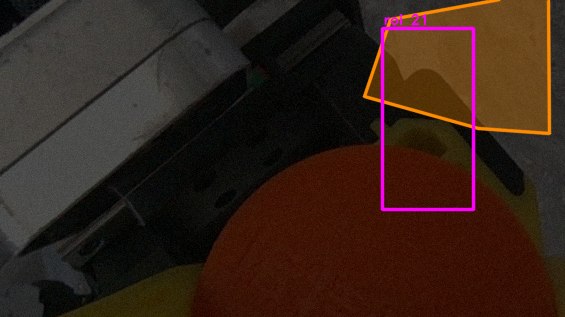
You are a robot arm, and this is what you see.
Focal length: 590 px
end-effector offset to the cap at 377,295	right: 0.1 cm, up: 1.4 cm, back: 1.3 cm
